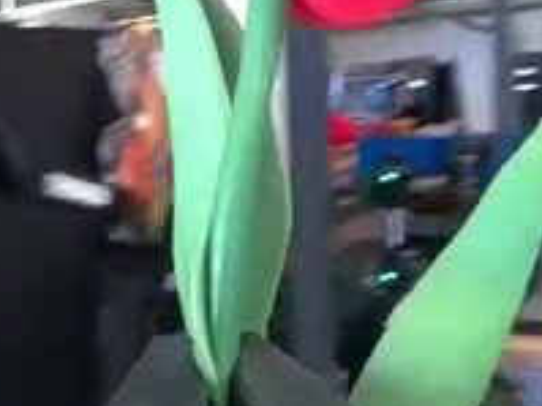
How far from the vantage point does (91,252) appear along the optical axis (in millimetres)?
3467

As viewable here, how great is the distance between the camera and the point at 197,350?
97 mm

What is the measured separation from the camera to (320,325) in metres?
0.83

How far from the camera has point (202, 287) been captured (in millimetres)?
101

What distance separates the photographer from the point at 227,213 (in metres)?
0.10

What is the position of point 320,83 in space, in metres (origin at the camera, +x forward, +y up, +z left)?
(0.813, 0.106, -0.040)

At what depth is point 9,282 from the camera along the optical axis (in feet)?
10.17

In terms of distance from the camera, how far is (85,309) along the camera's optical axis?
344.7cm

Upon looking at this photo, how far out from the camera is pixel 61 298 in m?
3.33

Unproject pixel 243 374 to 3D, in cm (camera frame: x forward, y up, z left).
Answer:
(9.1, -1.8, 0.3)

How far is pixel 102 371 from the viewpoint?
3517 millimetres
